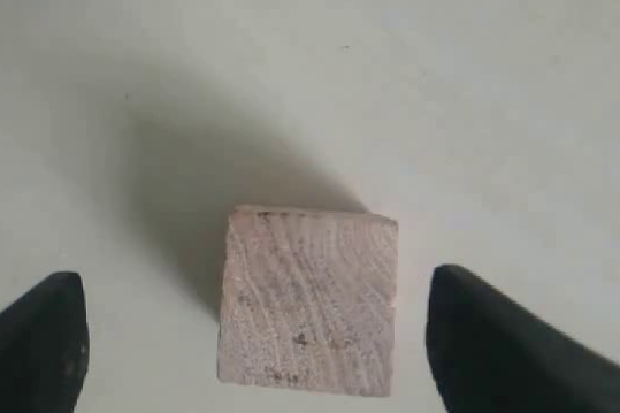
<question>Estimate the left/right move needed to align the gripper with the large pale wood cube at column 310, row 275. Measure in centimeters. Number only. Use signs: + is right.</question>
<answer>1.6</answer>
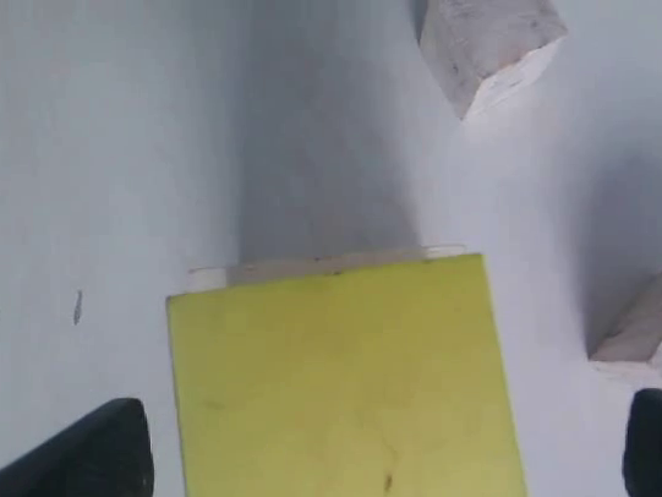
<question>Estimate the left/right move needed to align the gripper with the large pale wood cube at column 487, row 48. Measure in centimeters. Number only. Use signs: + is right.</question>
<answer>4.1</answer>
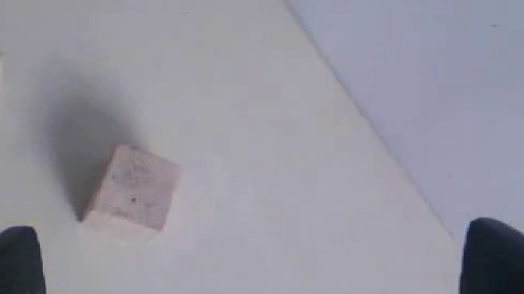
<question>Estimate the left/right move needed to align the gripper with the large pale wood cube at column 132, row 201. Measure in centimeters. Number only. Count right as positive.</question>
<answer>-7.6</answer>
